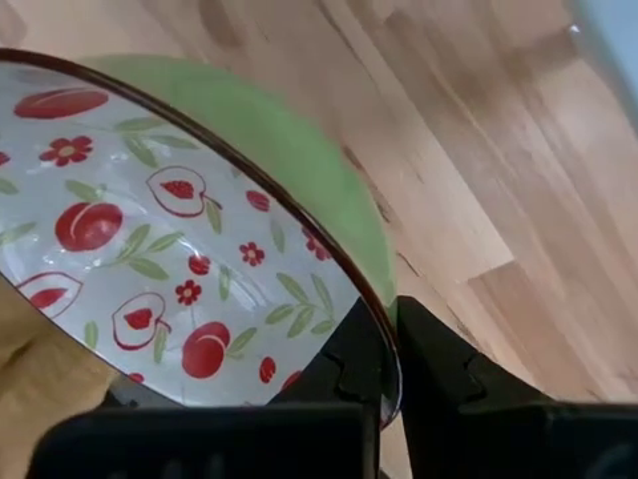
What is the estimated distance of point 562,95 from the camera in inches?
7.55

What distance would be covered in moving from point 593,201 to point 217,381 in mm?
194

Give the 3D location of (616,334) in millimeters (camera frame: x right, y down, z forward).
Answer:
(168, 54, 230)

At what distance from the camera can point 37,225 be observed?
13.5cm

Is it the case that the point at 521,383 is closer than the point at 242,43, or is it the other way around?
the point at 521,383

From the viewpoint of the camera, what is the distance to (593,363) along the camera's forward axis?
0.798ft

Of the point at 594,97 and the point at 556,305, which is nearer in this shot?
the point at 594,97

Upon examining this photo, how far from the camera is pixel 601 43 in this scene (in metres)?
0.072

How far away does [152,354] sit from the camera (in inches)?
5.97

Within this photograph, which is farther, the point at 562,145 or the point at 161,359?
the point at 562,145

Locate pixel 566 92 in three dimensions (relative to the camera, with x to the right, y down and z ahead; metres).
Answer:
(0.115, -0.068, 0.191)

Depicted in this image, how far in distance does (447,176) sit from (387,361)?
165 millimetres

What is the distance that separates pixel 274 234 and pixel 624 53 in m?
0.099

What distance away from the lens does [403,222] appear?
0.254m

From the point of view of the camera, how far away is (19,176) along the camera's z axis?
0.124m

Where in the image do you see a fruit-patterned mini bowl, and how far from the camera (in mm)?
(169, 253), 150 mm

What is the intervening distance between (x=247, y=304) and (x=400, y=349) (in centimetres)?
8.0

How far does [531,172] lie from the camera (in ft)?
0.695
